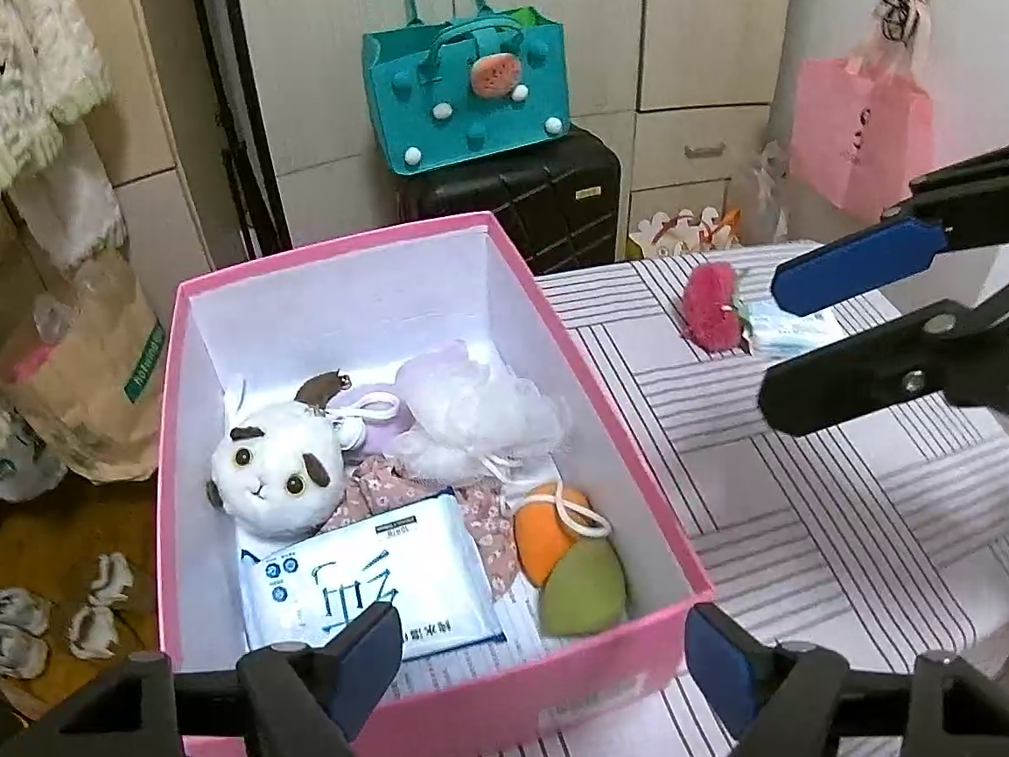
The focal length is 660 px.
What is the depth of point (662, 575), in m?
0.268
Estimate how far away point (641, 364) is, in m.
0.461
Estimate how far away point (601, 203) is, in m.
1.013
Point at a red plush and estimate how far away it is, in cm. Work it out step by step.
Location: (711, 318)
Endpoints: (706, 263), (715, 351)
Size in pixels = √((715 − 706)² + (351 − 263)²) = 88 px
Actual size ≈ 6.4 cm
Depth = focal length × actual size / size in pixels = 660 × 6.4 / 88 = 48.0 cm
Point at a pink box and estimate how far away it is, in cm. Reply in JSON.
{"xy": [361, 303], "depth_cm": 40.8}
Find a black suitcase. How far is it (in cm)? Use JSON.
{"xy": [551, 196], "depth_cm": 96.3}
